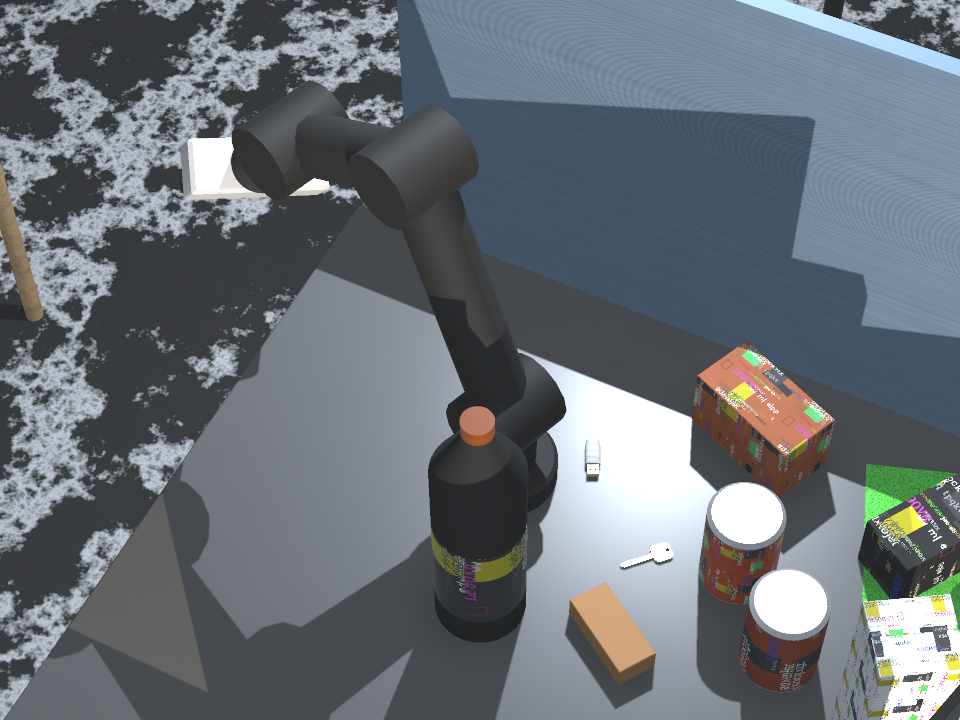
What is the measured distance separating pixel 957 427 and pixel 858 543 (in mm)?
331

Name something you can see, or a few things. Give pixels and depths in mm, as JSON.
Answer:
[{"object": "block", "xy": [612, 633], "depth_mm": 2014}, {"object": "key", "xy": [655, 554], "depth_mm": 2091}]

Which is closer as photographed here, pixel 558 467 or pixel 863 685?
pixel 863 685

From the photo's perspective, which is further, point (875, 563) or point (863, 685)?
point (875, 563)

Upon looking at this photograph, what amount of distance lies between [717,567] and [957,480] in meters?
0.25

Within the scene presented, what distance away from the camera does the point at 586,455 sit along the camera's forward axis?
2.15 meters

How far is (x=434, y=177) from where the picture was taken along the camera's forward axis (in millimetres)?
1868

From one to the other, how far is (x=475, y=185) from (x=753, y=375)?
0.48m

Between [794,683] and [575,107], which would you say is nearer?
[794,683]

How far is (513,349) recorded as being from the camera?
6.583 ft

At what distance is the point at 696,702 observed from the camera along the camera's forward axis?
2.00 m

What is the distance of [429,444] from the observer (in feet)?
7.12

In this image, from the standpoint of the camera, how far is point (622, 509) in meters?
2.12

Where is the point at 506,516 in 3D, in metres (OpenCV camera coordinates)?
(0.023, 0.136, 1.868)

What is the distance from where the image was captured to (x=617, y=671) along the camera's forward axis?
1994 mm

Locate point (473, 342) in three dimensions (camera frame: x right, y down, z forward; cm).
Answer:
(-0.6, -1.6, 197.4)

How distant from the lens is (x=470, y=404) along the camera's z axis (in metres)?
2.02

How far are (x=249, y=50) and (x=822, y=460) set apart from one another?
1907 mm
